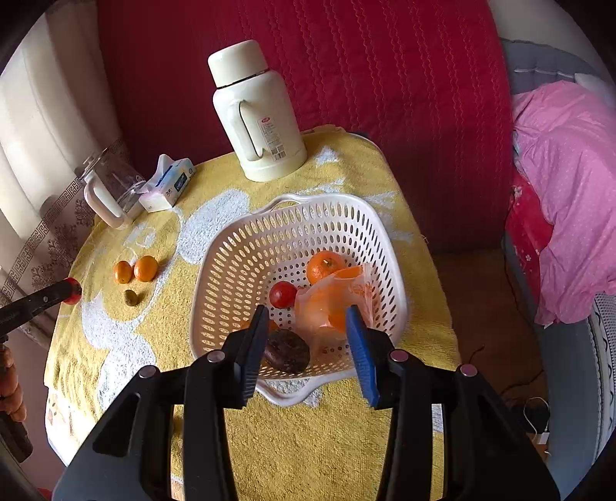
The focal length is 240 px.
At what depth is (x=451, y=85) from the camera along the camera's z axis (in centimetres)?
56.7

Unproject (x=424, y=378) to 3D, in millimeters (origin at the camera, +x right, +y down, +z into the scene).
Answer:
(39, 41, 62)

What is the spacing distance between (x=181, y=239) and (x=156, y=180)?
0.210 m

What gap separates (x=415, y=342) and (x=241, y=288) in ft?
0.598

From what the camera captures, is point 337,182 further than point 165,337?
Yes

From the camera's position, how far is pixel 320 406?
17.1cm

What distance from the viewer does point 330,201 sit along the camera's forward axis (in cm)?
22.2

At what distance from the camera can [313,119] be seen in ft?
2.488

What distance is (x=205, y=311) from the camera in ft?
0.620

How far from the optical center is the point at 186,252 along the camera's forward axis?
33.6 cm

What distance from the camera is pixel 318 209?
23.0 centimetres

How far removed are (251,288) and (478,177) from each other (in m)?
0.970

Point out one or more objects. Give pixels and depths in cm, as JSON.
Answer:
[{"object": "dark brown fruit", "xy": [287, 351], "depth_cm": 16.5}, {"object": "white basket", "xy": [239, 278], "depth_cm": 24.5}, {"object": "small red fruit", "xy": [282, 294], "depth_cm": 22.6}, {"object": "red backrest", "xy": [347, 77], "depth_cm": 64.6}]

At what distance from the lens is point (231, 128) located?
0.325 metres

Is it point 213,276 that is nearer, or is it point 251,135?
point 213,276

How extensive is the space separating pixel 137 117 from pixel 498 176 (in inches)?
64.60

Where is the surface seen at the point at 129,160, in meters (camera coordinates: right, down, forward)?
(-0.893, -0.466, 0.890)

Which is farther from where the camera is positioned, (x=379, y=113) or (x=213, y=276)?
(x=379, y=113)
